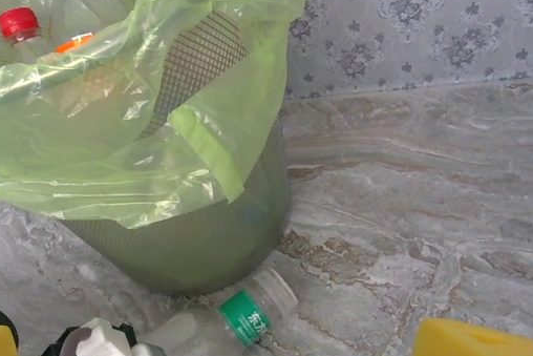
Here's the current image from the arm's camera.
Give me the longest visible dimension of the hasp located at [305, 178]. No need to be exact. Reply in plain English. I can't tell, because I don't see any hasp.
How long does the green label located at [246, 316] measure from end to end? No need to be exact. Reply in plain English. It's 39 millimeters long.
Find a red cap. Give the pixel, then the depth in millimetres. [18, 22], 339 millimeters
